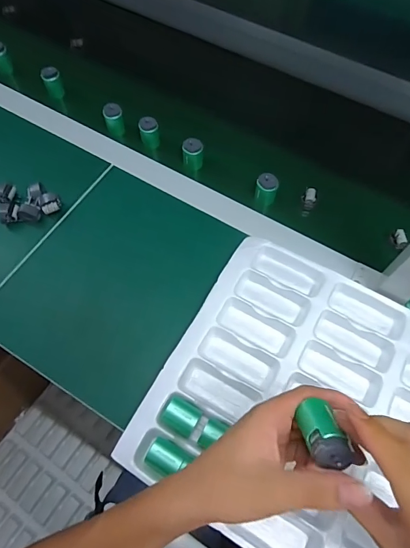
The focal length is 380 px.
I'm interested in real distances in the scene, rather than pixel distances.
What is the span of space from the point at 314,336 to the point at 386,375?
88 millimetres

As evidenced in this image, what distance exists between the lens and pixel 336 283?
0.474 metres

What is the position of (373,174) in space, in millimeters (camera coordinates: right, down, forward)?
(492, -290, 1109)

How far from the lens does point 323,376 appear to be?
1.461ft

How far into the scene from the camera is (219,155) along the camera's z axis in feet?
2.030

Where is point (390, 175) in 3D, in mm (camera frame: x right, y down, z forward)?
(556, -295, 1136)

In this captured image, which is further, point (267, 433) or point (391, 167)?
point (391, 167)

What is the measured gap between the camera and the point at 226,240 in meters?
0.536

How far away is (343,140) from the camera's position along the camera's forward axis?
97.2cm

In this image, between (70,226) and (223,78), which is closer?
(70,226)

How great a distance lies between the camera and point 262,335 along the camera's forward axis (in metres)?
0.459

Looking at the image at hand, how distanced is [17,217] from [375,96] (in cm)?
63.5

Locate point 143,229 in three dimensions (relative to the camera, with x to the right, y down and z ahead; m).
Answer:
(-0.086, -0.062, 0.536)

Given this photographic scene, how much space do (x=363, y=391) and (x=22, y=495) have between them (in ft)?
2.754

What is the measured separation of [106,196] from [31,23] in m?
0.404

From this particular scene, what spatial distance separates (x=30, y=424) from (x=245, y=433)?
2.782 ft

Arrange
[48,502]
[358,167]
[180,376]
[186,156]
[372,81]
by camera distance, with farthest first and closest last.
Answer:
[358,167], [48,502], [372,81], [186,156], [180,376]

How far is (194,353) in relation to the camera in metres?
0.437

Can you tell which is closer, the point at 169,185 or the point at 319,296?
the point at 319,296

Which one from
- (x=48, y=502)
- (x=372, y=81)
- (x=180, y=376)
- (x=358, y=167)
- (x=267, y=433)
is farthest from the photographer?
(x=358, y=167)

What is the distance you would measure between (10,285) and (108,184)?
7.57 inches

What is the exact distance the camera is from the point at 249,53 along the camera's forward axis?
73.0 cm

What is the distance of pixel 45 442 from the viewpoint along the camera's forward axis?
921 mm
